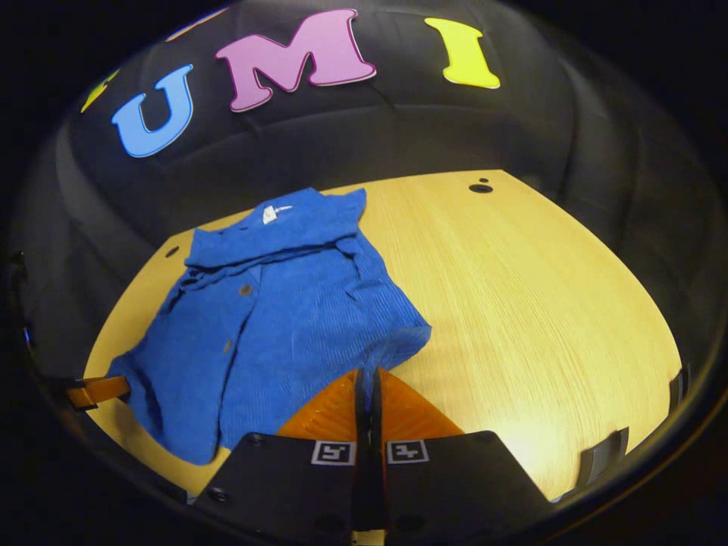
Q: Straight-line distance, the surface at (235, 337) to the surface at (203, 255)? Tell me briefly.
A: Around 23.2 cm.
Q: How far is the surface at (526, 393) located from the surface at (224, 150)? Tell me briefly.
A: That's roughly 76.7 cm.
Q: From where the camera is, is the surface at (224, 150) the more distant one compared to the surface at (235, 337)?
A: yep
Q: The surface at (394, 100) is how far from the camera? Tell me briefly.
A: Approximately 41.4 cm.
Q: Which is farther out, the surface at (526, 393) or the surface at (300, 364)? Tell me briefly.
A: The surface at (300, 364) is more distant.
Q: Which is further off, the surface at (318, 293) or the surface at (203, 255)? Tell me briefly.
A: Farther: the surface at (203, 255)
